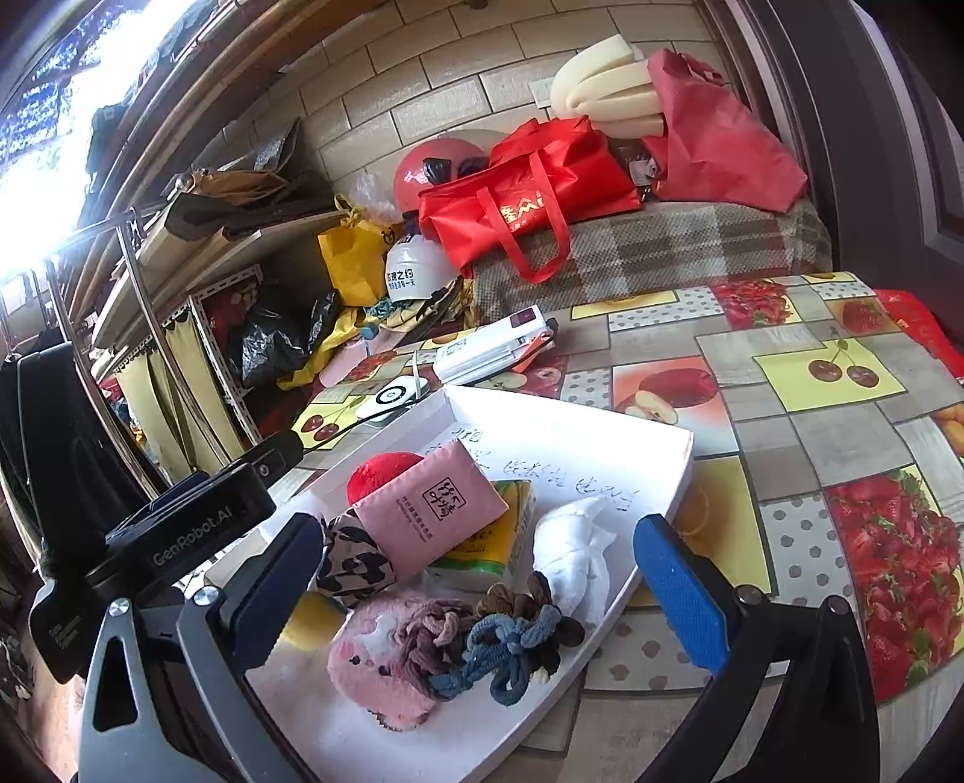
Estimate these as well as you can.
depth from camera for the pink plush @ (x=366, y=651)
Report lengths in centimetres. Approx. 14.6 cm
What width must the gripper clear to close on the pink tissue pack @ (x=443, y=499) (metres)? Approx. 0.050 m
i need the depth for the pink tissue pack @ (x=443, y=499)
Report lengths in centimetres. Approx. 19.8 cm
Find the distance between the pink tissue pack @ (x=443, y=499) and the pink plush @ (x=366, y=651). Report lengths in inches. Approx. 3.7 in
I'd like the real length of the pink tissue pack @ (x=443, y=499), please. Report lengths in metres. Approx. 0.070 m
